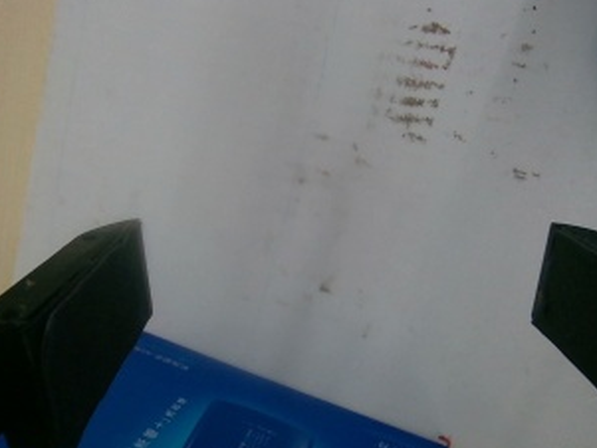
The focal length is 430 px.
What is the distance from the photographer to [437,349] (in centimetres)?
28.6

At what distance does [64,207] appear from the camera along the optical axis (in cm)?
32.9

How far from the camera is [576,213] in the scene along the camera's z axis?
0.260 m

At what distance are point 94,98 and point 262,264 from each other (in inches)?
6.84

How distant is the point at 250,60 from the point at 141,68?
81 mm

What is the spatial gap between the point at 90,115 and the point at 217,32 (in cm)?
11.4

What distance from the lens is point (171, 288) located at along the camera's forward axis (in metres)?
0.320

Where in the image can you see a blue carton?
(244, 419)

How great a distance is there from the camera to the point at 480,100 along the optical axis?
26.2 cm

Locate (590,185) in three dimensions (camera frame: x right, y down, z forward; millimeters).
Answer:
(174, -23, 256)

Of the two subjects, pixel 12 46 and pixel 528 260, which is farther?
pixel 12 46

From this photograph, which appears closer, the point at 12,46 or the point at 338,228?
the point at 338,228

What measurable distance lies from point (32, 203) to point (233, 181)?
0.550 ft

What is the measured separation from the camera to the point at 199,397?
26.9cm

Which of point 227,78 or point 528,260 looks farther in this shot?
point 227,78

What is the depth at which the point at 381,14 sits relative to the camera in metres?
0.266

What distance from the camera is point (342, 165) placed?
283mm

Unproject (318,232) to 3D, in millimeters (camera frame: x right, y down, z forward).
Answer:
(13, 6, 292)
